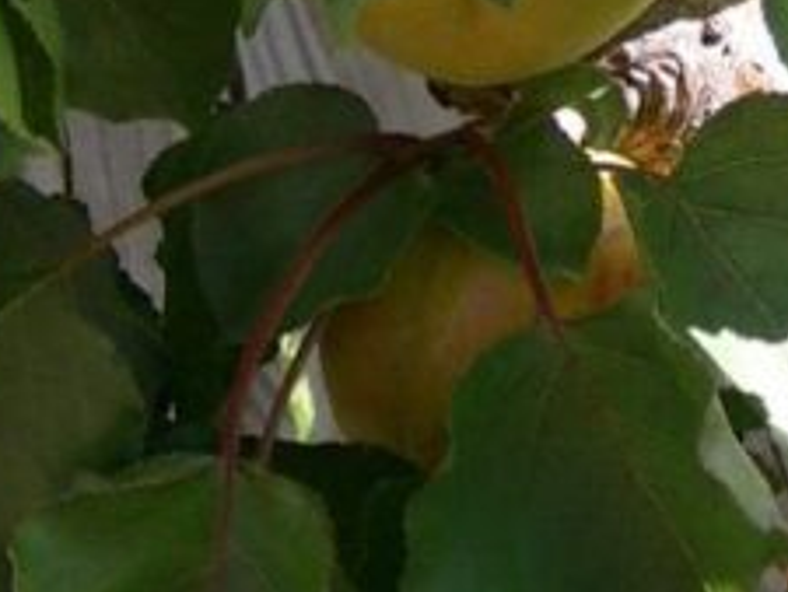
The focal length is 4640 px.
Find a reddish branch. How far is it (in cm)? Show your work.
Location: (513, 222)
Edge pixels: (474, 127), (558, 334)
Size in pixels = sqrt((558 - 474)^2 + (334 - 127)^2) = 223 px
Actual size ≈ 2.3 cm
Distance = focal length * actual size / size in pixels = 4640 * 2.3 / 223 = 47.9 cm
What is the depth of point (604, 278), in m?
0.518
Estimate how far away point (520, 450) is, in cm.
47.0
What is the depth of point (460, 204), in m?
0.511
